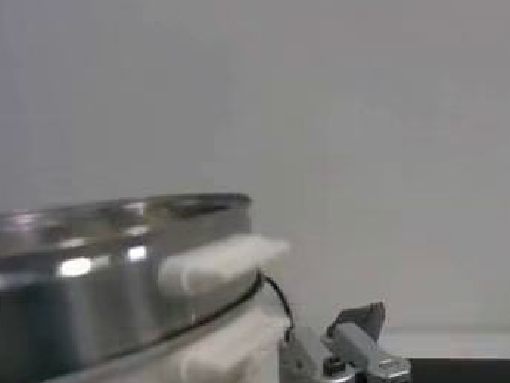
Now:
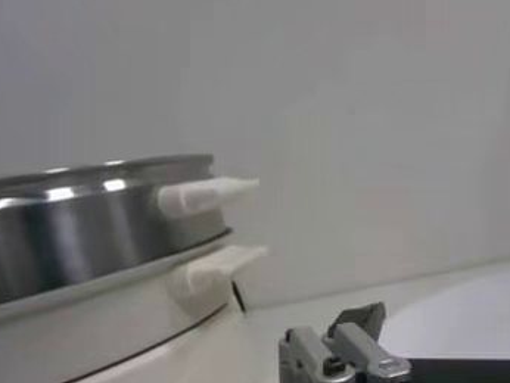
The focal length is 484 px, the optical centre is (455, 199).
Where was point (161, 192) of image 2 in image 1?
[165, 267]
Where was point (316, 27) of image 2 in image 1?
[403, 40]
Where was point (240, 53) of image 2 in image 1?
[320, 62]
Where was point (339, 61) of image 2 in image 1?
[424, 81]
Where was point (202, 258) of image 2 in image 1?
[207, 340]
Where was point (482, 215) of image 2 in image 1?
out of view
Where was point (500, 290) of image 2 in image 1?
out of view
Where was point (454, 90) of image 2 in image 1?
out of view
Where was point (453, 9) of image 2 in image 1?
out of view
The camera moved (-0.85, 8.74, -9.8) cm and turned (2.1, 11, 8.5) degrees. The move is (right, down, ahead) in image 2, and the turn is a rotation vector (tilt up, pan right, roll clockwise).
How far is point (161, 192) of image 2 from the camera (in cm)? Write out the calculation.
In image 1: (165, 267)
Lens distortion: small
With the camera's turn undone = (165, 267) rotated by (-2.1, -11, -8.5) degrees = (35, 353)
Parallax in y = 353 - 192 = 161 px
Pixels from centre = 353 - 199 = 154 px
Depth = (focal length * move down - pixels from centre * move ahead) / parallax = (484 * 8.74 - 154 * (-9.8)) / 161 = (4230.16 - (-1509.2)) / 161 = 5739.36 / 161 = 35.6 cm
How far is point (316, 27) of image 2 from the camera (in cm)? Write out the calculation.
In image 1: (403, 40)
Lens distortion: small
With the camera's turn undone = (403, 40) rotated by (-2.1, -11, -8.5) degrees = (284, 70)
Parallax in y = 70 - 27 = 43 px
Pixels from centre = 70 - 199 = -129 px
Depth = (focal length * move down - pixels from centre * move ahead) / parallax = (484 * 8.74 - (-129) * (-9.8)) / 43 = (4230.16 - 1264.2) / 43 = 2965.96 / 43 = 69.0 cm
